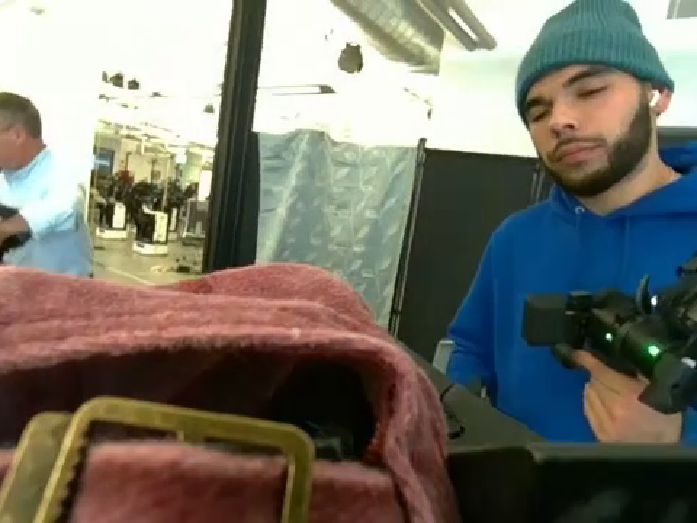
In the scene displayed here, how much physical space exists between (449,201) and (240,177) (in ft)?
5.940

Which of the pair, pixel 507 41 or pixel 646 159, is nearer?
pixel 646 159

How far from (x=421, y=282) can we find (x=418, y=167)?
0.557 m

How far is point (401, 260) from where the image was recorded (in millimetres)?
2348

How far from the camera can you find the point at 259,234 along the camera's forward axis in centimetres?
262.8

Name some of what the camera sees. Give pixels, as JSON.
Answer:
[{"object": "brass buckle", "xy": [167, 435]}, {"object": "blue hoodie", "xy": [529, 265]}]

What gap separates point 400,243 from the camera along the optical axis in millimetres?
2348

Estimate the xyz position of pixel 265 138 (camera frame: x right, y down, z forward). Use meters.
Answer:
(-0.465, -0.678, 2.584)

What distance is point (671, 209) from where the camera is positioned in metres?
0.551

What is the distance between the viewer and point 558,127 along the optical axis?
0.569 meters

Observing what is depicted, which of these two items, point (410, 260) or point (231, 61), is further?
point (410, 260)

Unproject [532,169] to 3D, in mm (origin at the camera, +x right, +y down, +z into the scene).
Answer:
(810, -408, 2131)

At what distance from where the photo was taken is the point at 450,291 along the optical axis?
2251 mm

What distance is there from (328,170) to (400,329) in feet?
2.941

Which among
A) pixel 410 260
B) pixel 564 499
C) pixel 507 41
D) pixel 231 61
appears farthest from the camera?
pixel 507 41

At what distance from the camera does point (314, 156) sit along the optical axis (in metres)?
2.503

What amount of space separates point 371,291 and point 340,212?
43.7 centimetres

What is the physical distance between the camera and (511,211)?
7.059 ft
